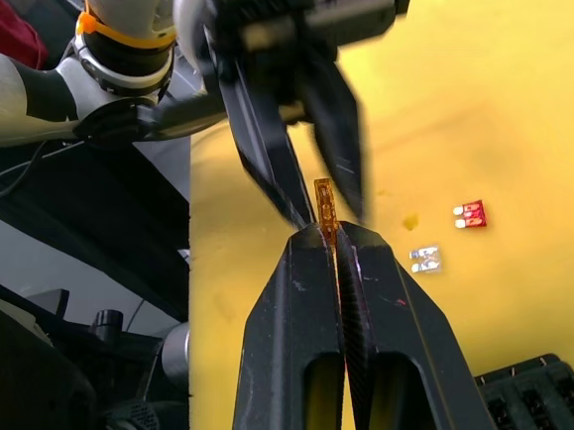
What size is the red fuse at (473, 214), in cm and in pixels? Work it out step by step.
Real size ≈ 1.8 cm
Opposite edges: (457, 217), (485, 213)
Apparent size = √((485 - 457)² + (217 - 213)²) = 28 px
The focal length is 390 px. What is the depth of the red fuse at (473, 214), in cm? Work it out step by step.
Distance from the camera = focal length · real size / apparent size = 390 · 1.8 / 28 = 25.1 cm
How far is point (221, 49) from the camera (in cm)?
13.7
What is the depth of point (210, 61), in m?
0.147
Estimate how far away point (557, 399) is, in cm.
16.3
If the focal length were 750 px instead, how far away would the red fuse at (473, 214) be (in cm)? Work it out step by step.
Distance from the camera = focal length · real size / apparent size = 750 · 1.8 / 28 = 48.2 cm
